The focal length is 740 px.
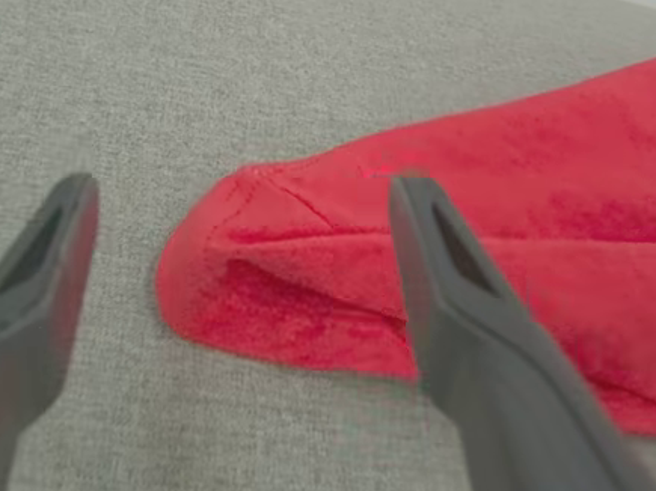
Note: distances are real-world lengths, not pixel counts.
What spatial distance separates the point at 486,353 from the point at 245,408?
0.11 metres

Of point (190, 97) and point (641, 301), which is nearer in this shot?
point (641, 301)

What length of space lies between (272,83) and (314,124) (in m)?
0.02

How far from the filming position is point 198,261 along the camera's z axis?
0.598 feet

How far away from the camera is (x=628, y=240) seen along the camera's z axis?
235 mm

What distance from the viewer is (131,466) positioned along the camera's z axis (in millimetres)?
164

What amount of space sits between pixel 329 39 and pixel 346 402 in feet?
0.49

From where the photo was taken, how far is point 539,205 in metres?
0.23

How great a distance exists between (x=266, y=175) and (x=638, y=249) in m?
0.10

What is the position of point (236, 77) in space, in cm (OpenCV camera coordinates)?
(-3.2, -5.8, 24.9)

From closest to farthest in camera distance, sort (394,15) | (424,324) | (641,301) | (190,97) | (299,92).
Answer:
1. (424,324)
2. (641,301)
3. (190,97)
4. (299,92)
5. (394,15)

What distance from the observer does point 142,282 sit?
0.617ft

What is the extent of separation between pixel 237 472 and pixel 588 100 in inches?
6.75

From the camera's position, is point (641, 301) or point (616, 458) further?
point (641, 301)

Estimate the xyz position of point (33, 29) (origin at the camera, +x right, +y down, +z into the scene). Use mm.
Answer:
(-98, -71, 229)

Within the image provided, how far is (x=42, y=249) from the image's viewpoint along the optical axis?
0.294 ft

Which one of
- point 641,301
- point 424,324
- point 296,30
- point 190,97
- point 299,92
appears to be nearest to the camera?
point 424,324

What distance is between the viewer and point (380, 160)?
0.23m

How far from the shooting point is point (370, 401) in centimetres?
19.3

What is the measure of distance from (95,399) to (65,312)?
0.09 metres

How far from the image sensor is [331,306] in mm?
195

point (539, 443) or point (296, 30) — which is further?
point (296, 30)

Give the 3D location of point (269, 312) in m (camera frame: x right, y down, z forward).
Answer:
(-0.015, 0.016, 0.190)
